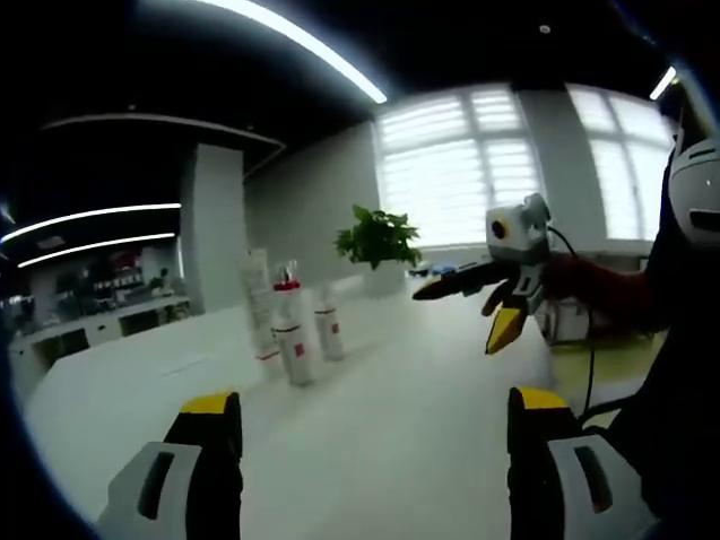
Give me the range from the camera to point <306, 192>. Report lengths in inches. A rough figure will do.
122 inches from the camera.

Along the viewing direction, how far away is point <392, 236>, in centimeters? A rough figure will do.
99 centimeters or so.

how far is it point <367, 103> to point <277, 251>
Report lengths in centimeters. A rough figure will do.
Somewhere around 248 centimeters.

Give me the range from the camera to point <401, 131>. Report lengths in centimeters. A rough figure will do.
Looks like 238 centimeters.

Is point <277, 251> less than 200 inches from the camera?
yep

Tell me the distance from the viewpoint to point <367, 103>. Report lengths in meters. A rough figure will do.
That's 2.49 meters.

